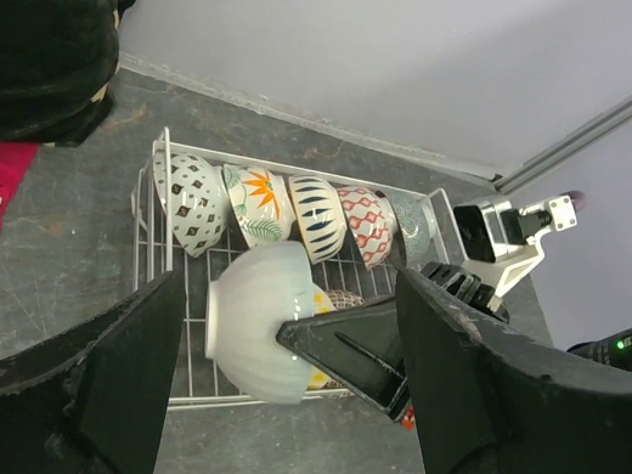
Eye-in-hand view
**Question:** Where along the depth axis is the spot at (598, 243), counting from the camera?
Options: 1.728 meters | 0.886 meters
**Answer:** 0.886 meters

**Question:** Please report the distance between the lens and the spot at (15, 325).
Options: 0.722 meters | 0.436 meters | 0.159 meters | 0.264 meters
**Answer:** 0.436 meters

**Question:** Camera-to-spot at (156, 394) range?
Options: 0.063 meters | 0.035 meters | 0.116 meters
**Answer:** 0.116 meters

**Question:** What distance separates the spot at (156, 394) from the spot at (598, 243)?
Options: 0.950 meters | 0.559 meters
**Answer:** 0.950 meters

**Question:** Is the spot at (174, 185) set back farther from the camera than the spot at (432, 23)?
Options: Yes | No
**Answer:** No

